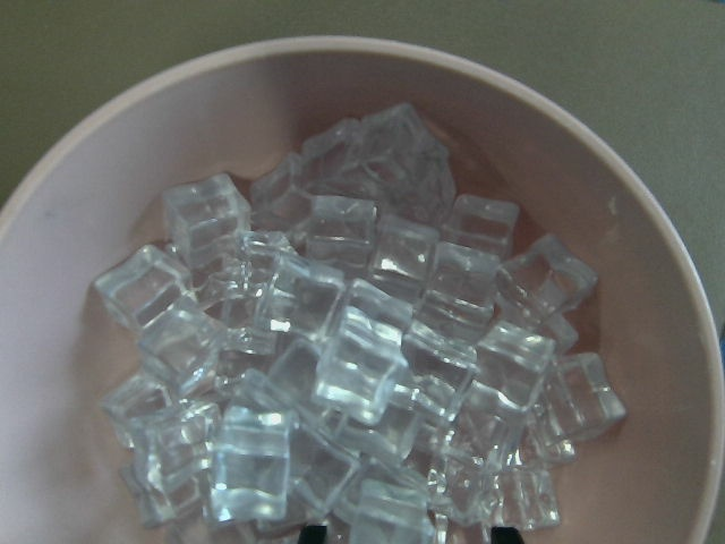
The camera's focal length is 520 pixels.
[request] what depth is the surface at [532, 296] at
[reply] ~17.1 cm.
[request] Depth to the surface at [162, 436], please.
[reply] ~17.3 cm.
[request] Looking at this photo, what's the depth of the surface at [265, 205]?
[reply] ~18.4 cm.
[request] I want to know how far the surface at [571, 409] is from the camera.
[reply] ~17.2 cm.
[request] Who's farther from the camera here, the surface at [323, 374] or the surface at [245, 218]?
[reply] The surface at [245, 218].
